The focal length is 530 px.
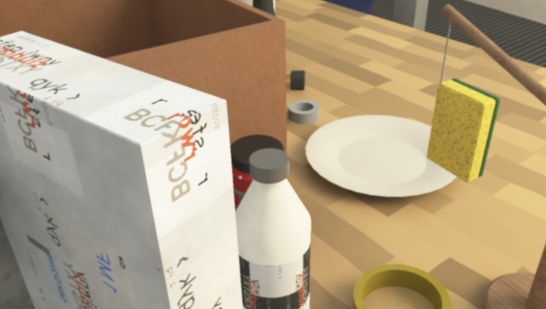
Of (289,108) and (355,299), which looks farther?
(289,108)

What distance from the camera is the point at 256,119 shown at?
648 millimetres

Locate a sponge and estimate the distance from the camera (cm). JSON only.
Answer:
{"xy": [462, 128], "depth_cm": 51.4}

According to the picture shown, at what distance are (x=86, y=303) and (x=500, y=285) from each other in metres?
0.394

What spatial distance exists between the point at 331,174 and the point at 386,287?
19.6cm

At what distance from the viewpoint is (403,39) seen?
1.185 m

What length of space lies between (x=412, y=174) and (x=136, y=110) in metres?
0.524

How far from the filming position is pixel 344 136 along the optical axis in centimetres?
80.2

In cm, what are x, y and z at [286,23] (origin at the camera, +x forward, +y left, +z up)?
(130.0, -3.3, 32.3)

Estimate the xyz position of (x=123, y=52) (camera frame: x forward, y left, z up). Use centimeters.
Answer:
(92.6, 26.0, 17.8)

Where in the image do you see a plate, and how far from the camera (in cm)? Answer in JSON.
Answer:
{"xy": [376, 156], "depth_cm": 76.1}

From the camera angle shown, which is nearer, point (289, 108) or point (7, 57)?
point (7, 57)

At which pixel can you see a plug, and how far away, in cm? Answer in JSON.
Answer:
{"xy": [296, 79], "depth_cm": 94.8}

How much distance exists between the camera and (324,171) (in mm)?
710

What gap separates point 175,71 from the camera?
1.827 feet

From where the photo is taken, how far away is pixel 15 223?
0.393 meters

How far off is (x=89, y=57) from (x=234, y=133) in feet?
1.035

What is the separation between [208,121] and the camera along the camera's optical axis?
27.0 centimetres

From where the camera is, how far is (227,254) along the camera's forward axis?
322 millimetres
